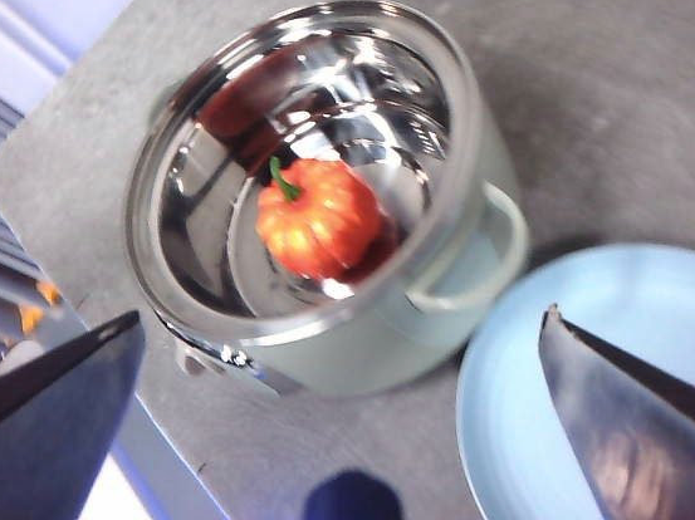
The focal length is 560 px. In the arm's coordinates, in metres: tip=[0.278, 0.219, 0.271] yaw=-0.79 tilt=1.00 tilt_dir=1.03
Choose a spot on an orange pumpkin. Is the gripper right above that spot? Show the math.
Orange pumpkin: pixel (318, 219)
Going straight down, the gripper lands at: (491, 483)
Gap right in the image ≈ -0.073 m
Gap up in the image ≈ 0.139 m
Image right, in the arm's axes = (cos(yaw), sin(yaw)) = (cos(-0.79), sin(-0.79)) = (0.704, -0.710)
Image up, in the arm's axes = (-sin(yaw), cos(yaw)) = (0.710, 0.704)
Move = gap right × image right + gap up × image up = -0.073 × (0.704, -0.710) + 0.139 × (0.710, 0.704) = (0.047, 0.150) m
Target = tip + move = (0.278, 0.219) + (0.047, 0.150) = (0.325, 0.369) m
Length of the move = √(0.047² + 0.150²) = 0.157 m
Lined up (within 0.02 m)? 0.157 ≥ 0.02, so no
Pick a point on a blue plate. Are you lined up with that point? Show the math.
Blue plate: pixel (661, 312)
Going straight down, the gripper lands at: (491, 483)
Gap right in the image ≈ 0.112 m
Gap up in the image ≈ 0.089 m
Image right, in the arm's axes = (cos(yaw), sin(yaw)) = (cos(-0.79), sin(-0.79)) = (0.704, -0.710)
Image up, in the arm's axes = (-sin(yaw), cos(yaw)) = (0.710, 0.704)
Move = gap right × image right + gap up × image up = 0.112 × (0.704, -0.710) + 0.089 × (0.710, 0.704) = (0.142, -0.017) m
Target = tip + move = (0.278, 0.219) + (0.142, -0.017) = (0.420, 0.202) m
Length of the move = √(0.142² + (-0.017)²) = 0.143 m
Lined up (within 0.02 m)? 0.143 ≥ 0.02, so no
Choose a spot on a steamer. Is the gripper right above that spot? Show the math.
Steamer: pixel (435, 307)
Going straight down, the gripper lands at: (491, 483)
Gap right in the image ≈ -0.004 m
Gap up in the image ≈ 0.064 m
Image right, in the arm's axes = (cos(yaw), sin(yaw)) = (cos(-0.79), sin(-0.79)) = (0.704, -0.710)
Image up, in the arm's axes = (-sin(yaw), cos(yaw)) = (0.710, 0.704)
Move = gap right × image right + gap up × image up = -0.004 × (0.704, -0.710) + 0.064 × (0.710, 0.704) = (0.043, 0.048) m
Target = tip + move = (0.278, 0.219) + (0.043, 0.048) = (0.321, 0.267) m
Length of the move = √(0.043² + 0.048²) = 0.064 m
Lined up (within 0.02 m)? 0.064 ≥ 0.02, so no
